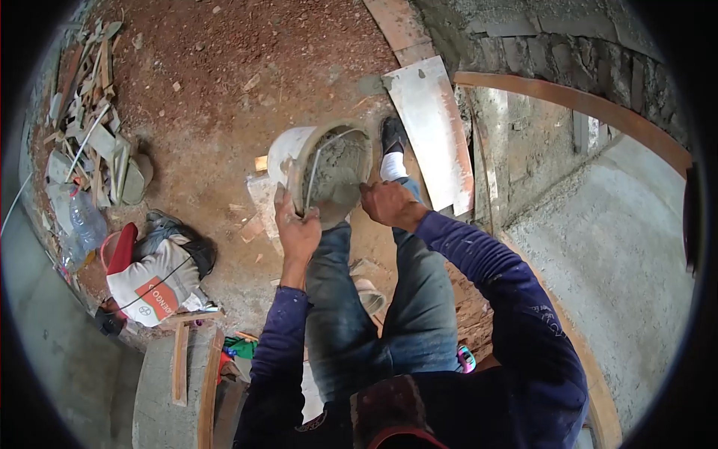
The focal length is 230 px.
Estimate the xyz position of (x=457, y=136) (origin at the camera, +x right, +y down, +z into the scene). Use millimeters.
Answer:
(462, -364, 876)

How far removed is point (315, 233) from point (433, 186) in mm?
812

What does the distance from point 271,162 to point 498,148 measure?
1.068 meters

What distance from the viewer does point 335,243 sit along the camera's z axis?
772 mm

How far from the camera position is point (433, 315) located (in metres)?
0.474

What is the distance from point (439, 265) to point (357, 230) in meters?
0.661

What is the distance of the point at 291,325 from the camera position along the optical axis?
1.103 ft

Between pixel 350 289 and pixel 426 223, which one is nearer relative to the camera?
pixel 426 223

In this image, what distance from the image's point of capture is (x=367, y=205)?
0.479 metres

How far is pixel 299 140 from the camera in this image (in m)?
0.432

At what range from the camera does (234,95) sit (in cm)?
71.4

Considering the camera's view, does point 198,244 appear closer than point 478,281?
No

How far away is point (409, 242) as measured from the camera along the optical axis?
612 millimetres

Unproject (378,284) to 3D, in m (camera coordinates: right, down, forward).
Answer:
(0.166, 0.386, 1.328)

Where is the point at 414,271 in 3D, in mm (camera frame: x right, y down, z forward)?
(159, 129, 550)

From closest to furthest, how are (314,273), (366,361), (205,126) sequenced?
(366,361) → (314,273) → (205,126)

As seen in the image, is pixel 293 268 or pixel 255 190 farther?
pixel 255 190

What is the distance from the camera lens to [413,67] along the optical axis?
67.4 cm

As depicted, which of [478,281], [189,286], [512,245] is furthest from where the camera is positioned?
[512,245]

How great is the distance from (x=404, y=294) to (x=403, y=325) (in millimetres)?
78

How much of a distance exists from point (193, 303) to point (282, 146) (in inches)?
56.28

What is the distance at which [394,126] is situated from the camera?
82.1 cm

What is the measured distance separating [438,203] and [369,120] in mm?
539
